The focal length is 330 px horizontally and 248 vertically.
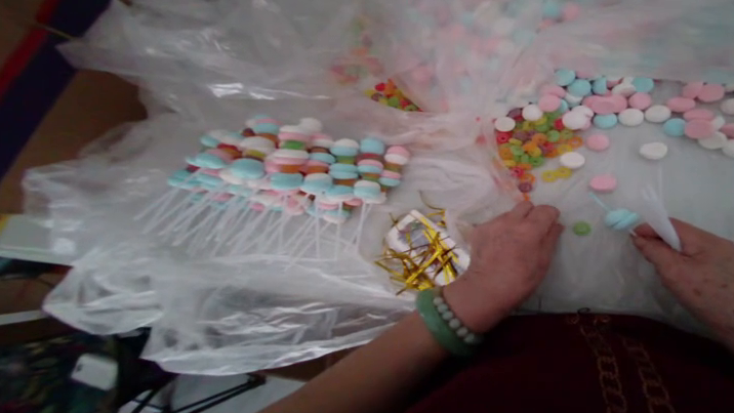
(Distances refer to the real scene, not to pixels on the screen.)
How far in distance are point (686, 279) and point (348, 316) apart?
307 mm

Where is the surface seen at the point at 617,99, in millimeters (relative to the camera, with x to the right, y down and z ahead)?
(260, -151, 276)

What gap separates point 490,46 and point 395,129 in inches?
6.25

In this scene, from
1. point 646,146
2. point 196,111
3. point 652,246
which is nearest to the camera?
point 652,246

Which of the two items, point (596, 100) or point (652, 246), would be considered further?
point (596, 100)

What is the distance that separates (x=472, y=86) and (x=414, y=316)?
1.024 feet

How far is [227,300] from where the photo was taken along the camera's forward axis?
0.438 meters

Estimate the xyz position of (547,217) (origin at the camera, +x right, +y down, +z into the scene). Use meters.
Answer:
(0.157, 0.018, 0.271)

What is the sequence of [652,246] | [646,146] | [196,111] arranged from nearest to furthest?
[652,246] < [646,146] < [196,111]

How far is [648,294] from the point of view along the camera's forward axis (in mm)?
245

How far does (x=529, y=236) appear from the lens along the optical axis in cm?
25.6

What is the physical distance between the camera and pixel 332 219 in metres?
0.439

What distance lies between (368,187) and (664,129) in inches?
13.33

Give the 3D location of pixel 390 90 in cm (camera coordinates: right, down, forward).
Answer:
(2.5, -20.5, 43.9)

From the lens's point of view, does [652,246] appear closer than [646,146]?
Yes

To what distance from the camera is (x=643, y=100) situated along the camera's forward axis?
0.268 meters

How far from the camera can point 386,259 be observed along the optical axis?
408 millimetres

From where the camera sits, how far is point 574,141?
0.312m

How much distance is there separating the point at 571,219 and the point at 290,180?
0.297 metres

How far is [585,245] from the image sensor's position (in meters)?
0.296

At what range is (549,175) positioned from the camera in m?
0.323

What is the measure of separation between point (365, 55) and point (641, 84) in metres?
0.373

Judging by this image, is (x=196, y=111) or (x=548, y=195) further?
(x=196, y=111)
